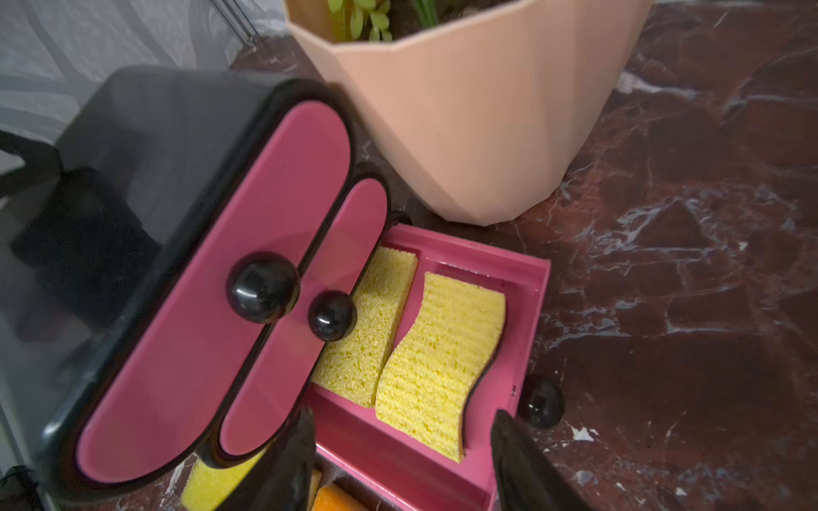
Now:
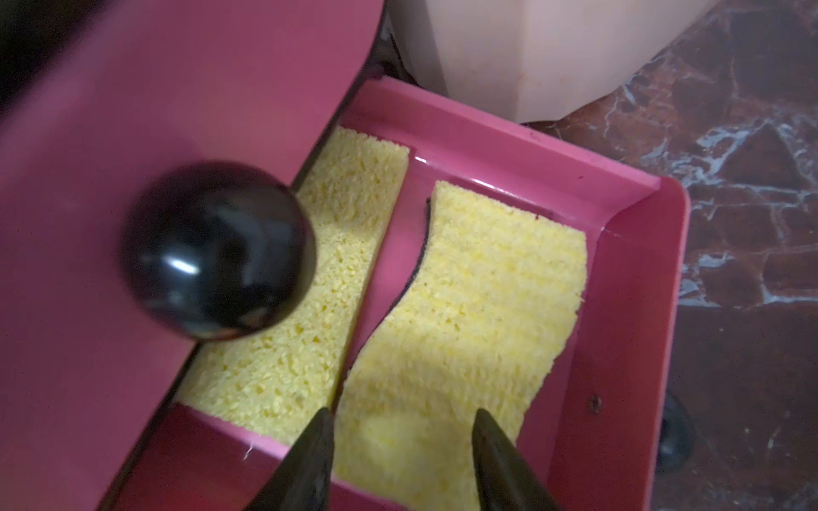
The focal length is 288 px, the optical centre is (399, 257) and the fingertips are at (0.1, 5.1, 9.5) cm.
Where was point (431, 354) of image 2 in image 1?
[421, 361]
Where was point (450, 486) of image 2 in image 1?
[430, 428]
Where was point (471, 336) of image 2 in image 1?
[441, 351]
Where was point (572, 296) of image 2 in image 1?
[495, 330]
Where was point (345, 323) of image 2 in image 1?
[383, 345]
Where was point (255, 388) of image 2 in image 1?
[343, 376]
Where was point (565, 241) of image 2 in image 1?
[493, 299]
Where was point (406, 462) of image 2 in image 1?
[409, 414]
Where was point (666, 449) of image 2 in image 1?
[545, 412]
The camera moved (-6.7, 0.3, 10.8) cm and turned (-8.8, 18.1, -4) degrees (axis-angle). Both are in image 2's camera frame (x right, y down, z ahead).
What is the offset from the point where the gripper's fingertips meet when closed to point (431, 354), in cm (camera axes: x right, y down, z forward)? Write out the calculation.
In image 1: (421, 361)
Lens distortion: small
Corrected for the turn = (421, 361) rotated by (8.8, -18.1, 4) degrees = (324, 313)
Disparity in x = 324 - 431 = -107 px
Pixels from centre = 324 - 399 = -75 px
Depth = (focal length × move right - pixels from centre × move ahead) / disparity = (288 × (-6.7) - (-75) × 10.8) / (-107) = (-1929.6 - (-810)) / (-107) = -1119.6 / (-107) = 10.5 cm
Right of the camera ≈ 1.2 cm
Down from the camera ≈ 3.3 cm
From the fingertips = (right, down, depth) - fingertips = (1.2, 3.3, 10.5) - (0.1, 5.1, 9.5) = (1.1, -1.8, 1.0) cm
Between the fingers? no
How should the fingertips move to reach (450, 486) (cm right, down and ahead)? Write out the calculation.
In image 1: (430, 428)
Lens distortion: small
Corrected for the turn = (430, 428) rotated by (8.8, -18.1, 4) degrees = (329, 374)
Disparity in x = 329 - 450 = -121 px
Pixels from centre = 329 - 399 = -70 px
Depth = (focal length × move right - pixels from centre × move ahead) / disparity = (288 × (-6.7) - (-70) × 10.8) / (-121) = (-1929.6 - (-756)) / (-121) = -1173.6 / (-121) = 9.7 cm
Right of the camera ≈ 1.7 cm
Down from the camera ≈ 7.2 cm
From the fingertips = (right, down, depth) - fingertips = (1.7, 7.2, 9.7) - (0.1, 5.1, 9.5) = (1.6, 2.1, 0.2) cm
Between the fingers? no
